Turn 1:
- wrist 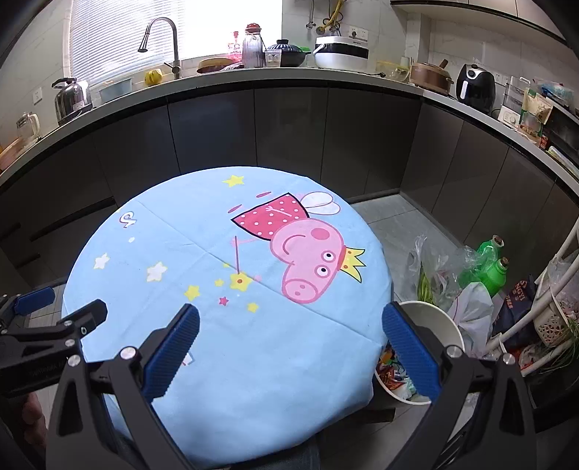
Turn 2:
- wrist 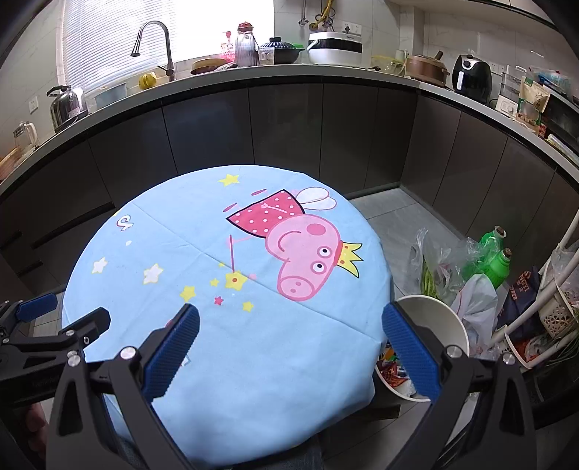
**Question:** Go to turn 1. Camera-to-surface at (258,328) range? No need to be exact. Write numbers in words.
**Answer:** twenty-four centimetres

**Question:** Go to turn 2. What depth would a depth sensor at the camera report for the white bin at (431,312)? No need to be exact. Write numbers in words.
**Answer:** thirty-five centimetres

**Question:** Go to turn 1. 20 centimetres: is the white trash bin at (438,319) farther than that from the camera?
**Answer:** yes

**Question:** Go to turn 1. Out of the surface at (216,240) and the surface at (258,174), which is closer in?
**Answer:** the surface at (216,240)

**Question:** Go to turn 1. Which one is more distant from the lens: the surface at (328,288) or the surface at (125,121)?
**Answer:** the surface at (125,121)

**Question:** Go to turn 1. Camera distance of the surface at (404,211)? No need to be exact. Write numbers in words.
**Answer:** one hundred thirty-six centimetres

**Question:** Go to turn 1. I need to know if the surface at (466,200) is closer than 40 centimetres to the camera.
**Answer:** no

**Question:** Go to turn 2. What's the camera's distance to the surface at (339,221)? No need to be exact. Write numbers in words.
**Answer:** thirty-six centimetres

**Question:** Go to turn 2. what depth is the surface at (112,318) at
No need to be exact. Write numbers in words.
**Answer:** twenty-three centimetres

